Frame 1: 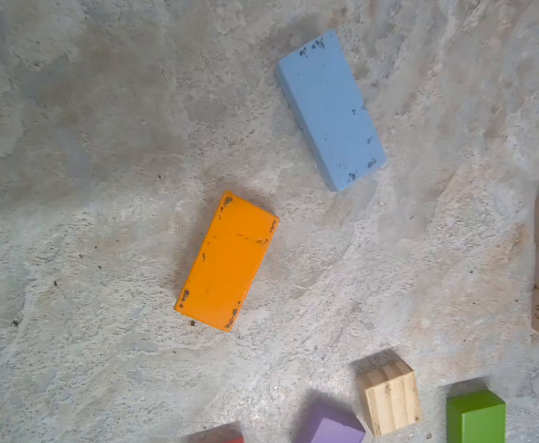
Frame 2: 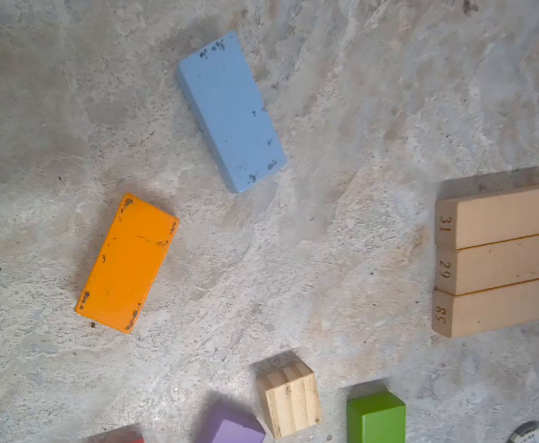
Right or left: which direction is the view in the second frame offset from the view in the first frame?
Right
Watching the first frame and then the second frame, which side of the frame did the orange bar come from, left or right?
Right
